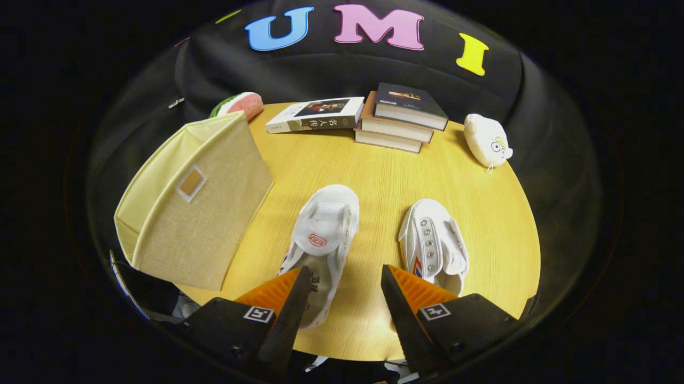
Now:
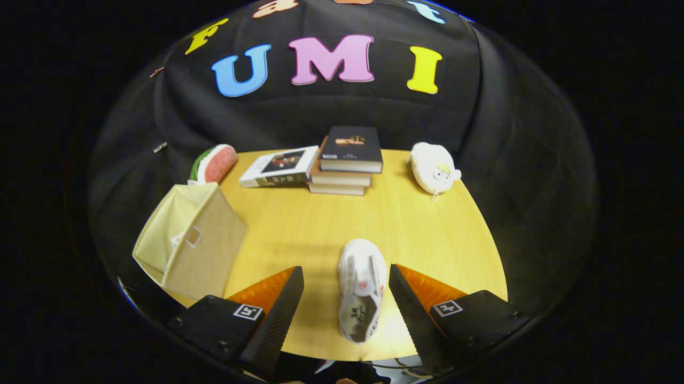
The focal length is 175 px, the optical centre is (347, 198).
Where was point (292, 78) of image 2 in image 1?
[335, 36]
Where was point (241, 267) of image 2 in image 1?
[257, 228]
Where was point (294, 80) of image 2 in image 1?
[337, 38]
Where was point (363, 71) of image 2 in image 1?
[413, 40]
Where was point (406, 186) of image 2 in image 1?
[460, 153]
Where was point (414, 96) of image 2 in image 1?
[463, 73]
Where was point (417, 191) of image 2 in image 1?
[471, 160]
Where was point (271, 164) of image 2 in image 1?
[307, 109]
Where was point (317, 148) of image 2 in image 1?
[364, 99]
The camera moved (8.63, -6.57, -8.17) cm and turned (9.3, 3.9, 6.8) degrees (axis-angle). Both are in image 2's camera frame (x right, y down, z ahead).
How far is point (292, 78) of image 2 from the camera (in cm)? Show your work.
In image 1: (335, 36)
Lens distortion: too large to triangulate
Estimated depth ~ 54.4 cm
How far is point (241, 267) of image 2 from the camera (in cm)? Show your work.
In image 1: (257, 228)
Lens distortion: too large to triangulate
Estimated depth ~ 32.8 cm
